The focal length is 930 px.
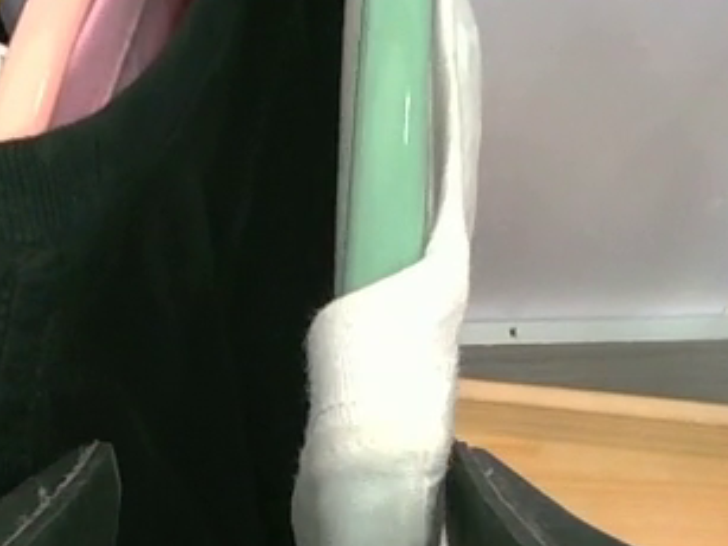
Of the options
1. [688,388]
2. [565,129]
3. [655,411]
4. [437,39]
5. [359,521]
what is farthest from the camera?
[688,388]

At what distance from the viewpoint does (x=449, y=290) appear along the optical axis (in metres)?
0.138

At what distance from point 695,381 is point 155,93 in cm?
60.5

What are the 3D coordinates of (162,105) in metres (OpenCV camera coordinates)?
(-0.040, -0.033, 0.187)

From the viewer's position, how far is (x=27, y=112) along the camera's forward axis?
5.66 inches

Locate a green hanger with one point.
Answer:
[392, 84]

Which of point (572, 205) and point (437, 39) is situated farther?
point (572, 205)

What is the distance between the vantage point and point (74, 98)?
0.531 ft

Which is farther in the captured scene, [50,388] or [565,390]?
[565,390]

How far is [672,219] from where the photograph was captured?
654 millimetres

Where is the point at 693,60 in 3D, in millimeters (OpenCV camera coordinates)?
(182, -117, 543)

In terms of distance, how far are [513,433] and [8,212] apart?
0.552 m

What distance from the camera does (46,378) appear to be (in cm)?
13.3

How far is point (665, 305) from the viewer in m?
0.736

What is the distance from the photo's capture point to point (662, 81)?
1.819 ft

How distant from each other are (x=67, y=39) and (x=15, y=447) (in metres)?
0.069

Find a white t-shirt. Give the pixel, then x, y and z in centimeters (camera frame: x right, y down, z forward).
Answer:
(380,487), at (0.2, 3.0, 13.0)

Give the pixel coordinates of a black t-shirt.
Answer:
(162, 250)

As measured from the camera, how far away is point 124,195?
6.34 inches

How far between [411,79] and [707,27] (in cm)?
42.4
